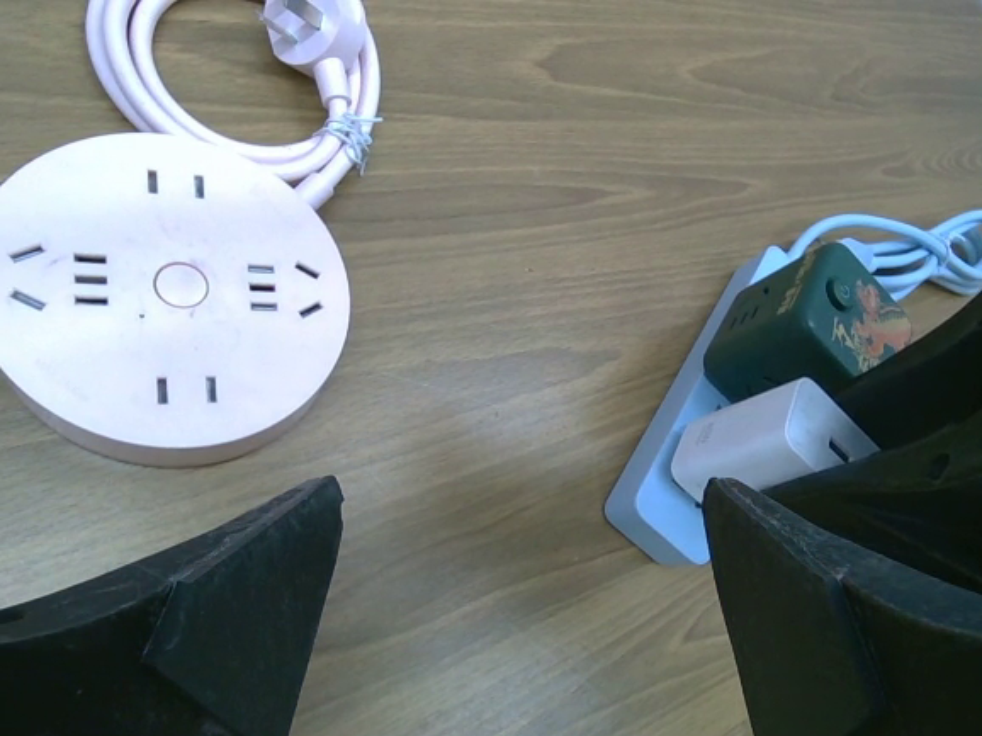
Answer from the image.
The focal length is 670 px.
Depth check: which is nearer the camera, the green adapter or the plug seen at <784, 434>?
The plug.
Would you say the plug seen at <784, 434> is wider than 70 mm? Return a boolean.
False
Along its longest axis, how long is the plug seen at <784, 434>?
65 mm.
